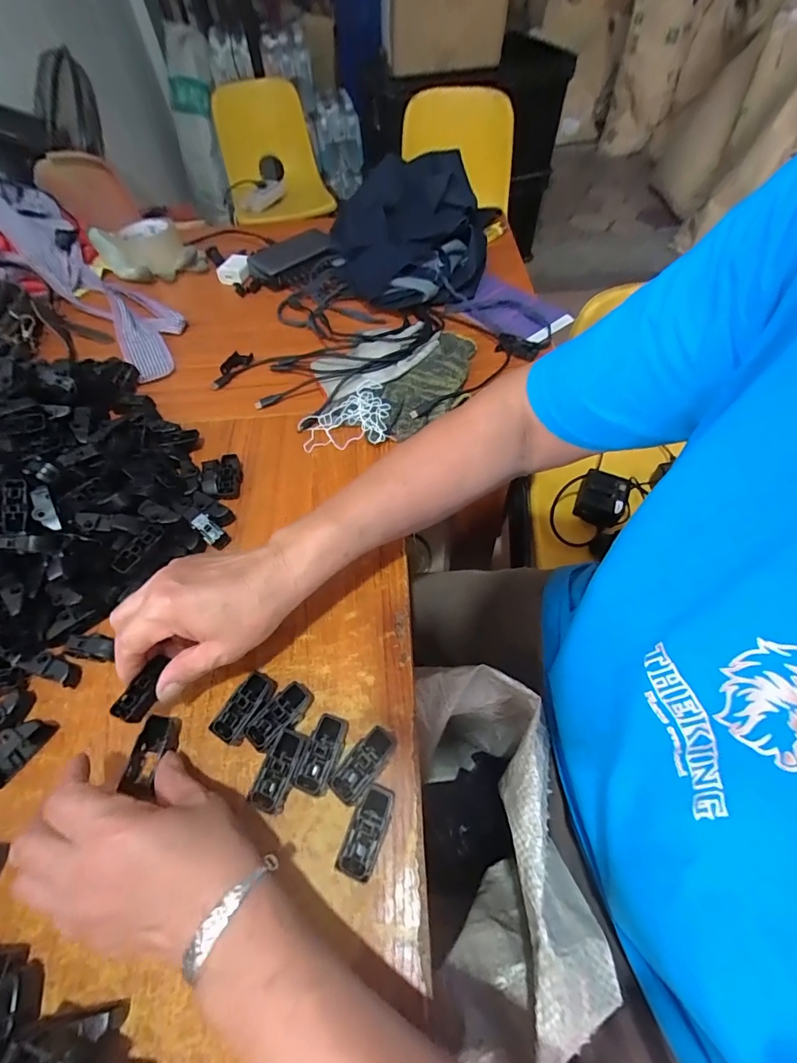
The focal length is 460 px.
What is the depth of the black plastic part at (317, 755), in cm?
32.0
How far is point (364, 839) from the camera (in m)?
0.287
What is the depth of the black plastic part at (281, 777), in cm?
31.6
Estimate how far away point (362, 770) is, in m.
0.307
